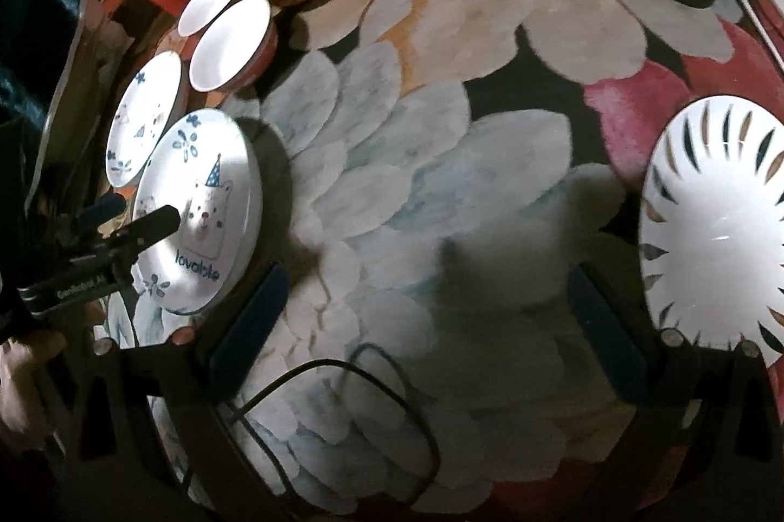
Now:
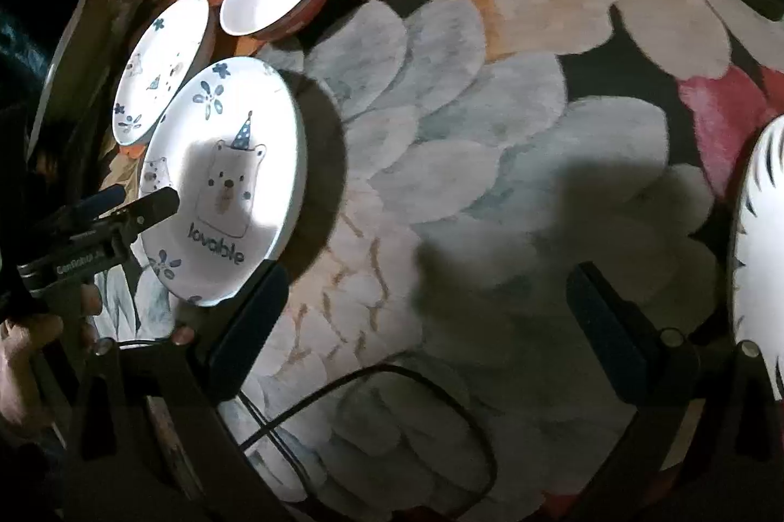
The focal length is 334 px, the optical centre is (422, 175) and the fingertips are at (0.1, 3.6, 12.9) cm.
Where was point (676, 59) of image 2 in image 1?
[583, 66]
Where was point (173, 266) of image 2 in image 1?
[163, 286]
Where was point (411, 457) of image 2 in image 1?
[364, 444]
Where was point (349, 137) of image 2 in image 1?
[295, 171]
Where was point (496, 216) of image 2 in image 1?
[412, 226]
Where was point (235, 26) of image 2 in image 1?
[201, 83]
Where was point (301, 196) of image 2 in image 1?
[258, 222]
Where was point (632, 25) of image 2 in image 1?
[538, 41]
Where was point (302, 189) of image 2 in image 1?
[259, 217]
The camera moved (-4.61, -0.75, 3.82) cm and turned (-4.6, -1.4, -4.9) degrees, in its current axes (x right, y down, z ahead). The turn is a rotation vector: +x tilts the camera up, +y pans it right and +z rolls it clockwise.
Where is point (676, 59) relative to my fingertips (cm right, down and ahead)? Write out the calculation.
Same point in image 1: (583, 66)
Lens distortion: too large to triangulate
Estimated depth ≈ 17.6 cm
Right of the camera ≈ 18.2 cm
Down from the camera ≈ -8.3 cm
Offset = (right, down, depth) - fingertips = (18.2, -8.3, 17.6) - (0.1, 3.6, 12.9) = (18.1, -11.9, 4.7) cm
Between the fingers? no
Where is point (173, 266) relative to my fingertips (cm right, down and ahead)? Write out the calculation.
Same point in image 1: (163, 286)
Lens distortion: too large to triangulate
Estimated depth ≈ 20.5 cm
Right of the camera ≈ -19.9 cm
Down from the camera ≈ 7.3 cm
Offset = (right, down, depth) - fingertips = (-19.9, 7.3, 20.5) - (0.1, 3.6, 12.9) = (-20.0, 3.7, 7.6) cm
Between the fingers? no
